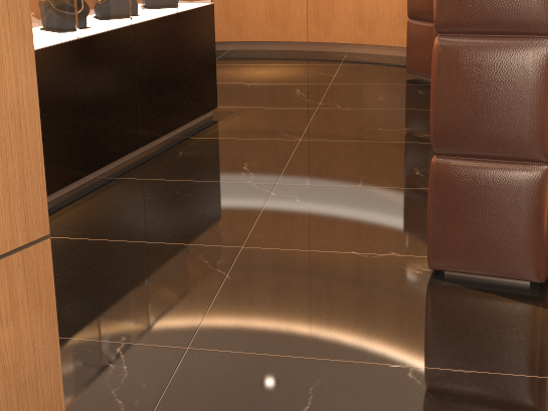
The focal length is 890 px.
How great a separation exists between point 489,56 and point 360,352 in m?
1.21

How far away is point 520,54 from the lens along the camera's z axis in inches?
133

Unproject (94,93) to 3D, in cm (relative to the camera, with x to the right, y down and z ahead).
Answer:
(-104, -65, 508)

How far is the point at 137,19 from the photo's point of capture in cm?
548

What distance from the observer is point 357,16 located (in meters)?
9.33

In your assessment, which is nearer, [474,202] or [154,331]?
[154,331]

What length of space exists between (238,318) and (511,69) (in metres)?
1.39

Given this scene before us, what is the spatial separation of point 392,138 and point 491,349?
117 inches

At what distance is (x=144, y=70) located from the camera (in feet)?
18.5

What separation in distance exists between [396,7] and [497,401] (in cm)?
671

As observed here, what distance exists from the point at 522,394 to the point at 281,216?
73.3 inches

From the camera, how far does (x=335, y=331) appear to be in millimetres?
3339

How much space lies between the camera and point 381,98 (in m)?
7.23

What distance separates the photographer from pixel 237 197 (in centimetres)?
485

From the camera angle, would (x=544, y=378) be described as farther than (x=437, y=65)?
No

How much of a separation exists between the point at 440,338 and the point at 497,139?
2.65ft

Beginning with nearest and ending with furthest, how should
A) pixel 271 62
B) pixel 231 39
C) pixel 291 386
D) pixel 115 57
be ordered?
pixel 291 386, pixel 115 57, pixel 271 62, pixel 231 39

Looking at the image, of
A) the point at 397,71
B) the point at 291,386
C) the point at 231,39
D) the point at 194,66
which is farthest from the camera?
the point at 231,39

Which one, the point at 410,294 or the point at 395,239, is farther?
the point at 395,239

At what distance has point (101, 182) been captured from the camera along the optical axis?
5158 millimetres

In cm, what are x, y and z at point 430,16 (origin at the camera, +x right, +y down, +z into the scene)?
(133, -161, 765)

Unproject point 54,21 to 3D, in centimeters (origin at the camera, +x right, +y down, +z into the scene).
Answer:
(-117, -98, 464)

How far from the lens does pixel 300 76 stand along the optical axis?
825 cm
